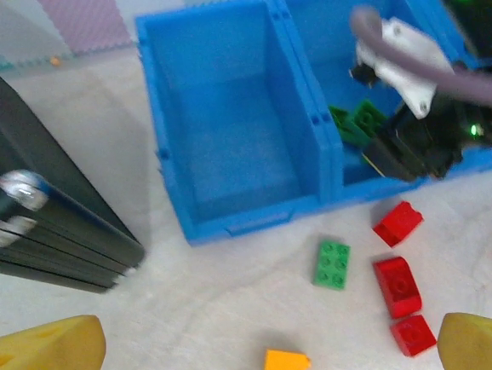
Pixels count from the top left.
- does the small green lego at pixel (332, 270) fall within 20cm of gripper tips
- No
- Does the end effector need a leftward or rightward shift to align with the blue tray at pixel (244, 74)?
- Left, judging by the image.
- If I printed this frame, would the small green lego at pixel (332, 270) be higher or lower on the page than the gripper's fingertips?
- The small green lego at pixel (332, 270) is higher in the frame.
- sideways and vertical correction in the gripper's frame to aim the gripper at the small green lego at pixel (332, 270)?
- Shift 6.9cm right and 14.7cm down.
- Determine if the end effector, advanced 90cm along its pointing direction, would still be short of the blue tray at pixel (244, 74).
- No
